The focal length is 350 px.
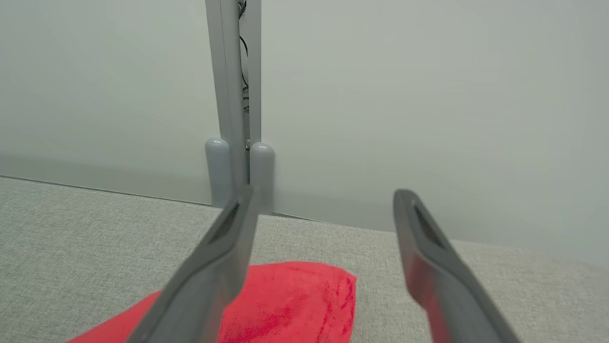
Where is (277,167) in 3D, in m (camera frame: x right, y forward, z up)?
(-0.042, 0.570, 0.007)

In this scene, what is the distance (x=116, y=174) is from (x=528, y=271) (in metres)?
0.62

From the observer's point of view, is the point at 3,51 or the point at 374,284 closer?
the point at 374,284

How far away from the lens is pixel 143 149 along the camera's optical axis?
574 mm

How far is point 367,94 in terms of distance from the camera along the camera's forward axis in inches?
18.38

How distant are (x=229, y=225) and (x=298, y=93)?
40.7 cm

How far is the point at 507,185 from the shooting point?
52.5 centimetres

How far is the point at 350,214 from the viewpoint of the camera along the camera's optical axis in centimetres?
61.7

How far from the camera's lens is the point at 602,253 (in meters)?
0.59

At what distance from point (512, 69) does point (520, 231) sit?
31.3 cm

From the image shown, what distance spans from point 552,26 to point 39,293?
0.54 m

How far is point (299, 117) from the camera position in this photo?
19.80 inches

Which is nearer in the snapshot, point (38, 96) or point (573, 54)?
point (573, 54)

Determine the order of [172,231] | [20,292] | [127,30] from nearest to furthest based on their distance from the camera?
[20,292], [172,231], [127,30]

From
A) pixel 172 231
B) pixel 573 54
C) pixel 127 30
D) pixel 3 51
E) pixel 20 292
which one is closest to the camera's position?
pixel 20 292

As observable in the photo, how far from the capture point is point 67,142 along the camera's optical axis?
583 millimetres

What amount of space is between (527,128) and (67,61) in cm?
63.5

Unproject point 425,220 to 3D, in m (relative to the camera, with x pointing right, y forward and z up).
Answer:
(0.031, 0.088, -0.013)

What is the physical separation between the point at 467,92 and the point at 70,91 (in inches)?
21.75

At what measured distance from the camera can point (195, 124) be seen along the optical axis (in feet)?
1.75

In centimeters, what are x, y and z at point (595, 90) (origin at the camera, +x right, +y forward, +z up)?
(37.1, 41.4, 10.4)

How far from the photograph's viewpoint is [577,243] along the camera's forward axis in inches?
22.97
